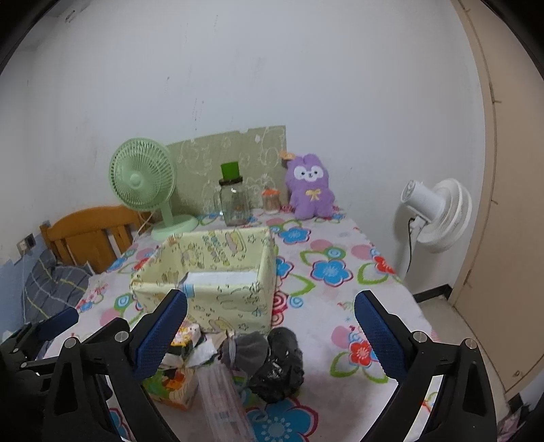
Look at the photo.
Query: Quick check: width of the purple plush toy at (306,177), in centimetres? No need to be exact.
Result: 12cm
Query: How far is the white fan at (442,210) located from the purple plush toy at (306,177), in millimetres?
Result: 498mm
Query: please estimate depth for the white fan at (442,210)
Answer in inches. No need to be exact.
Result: 21in
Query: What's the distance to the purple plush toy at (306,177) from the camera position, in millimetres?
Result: 605mm
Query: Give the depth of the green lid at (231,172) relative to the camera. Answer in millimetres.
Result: 569mm
